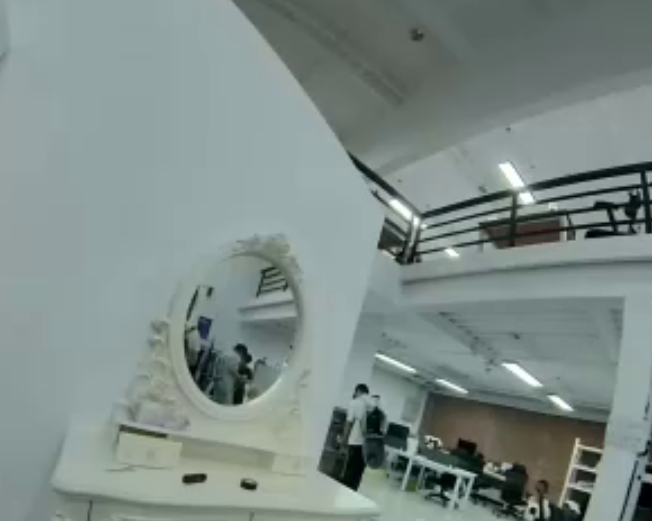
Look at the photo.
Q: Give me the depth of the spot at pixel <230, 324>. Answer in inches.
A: The spot at pixel <230, 324> sits about 48.5 inches away.
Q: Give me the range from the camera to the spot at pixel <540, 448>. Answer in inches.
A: Estimated at 187.1 inches.
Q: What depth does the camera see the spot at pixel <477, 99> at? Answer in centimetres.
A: Approximately 408.2 centimetres.
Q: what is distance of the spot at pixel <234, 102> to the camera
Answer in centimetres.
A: 132.6 centimetres, roughly.
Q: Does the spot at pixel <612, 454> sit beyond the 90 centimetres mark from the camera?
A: Yes
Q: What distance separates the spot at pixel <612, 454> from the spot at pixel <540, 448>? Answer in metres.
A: About 3.983 metres apart.
